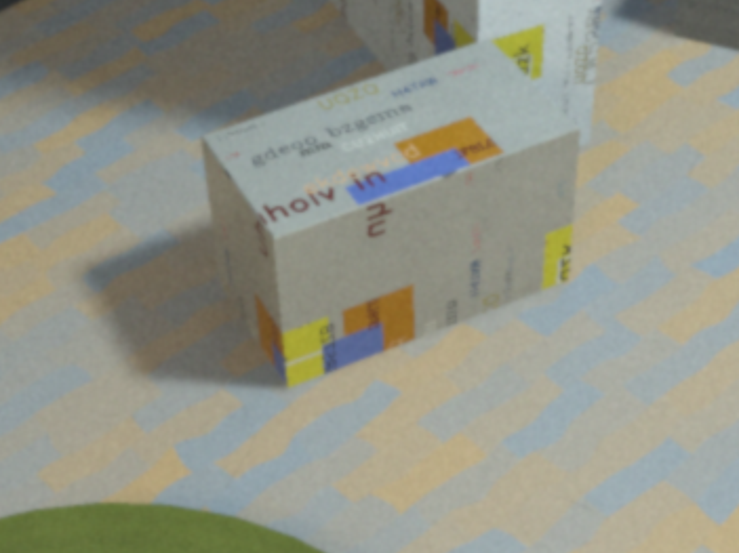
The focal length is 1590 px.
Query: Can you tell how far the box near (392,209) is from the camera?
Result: Approx. 579 mm.
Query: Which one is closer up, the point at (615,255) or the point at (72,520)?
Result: The point at (72,520).
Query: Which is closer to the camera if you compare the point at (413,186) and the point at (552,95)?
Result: The point at (413,186).
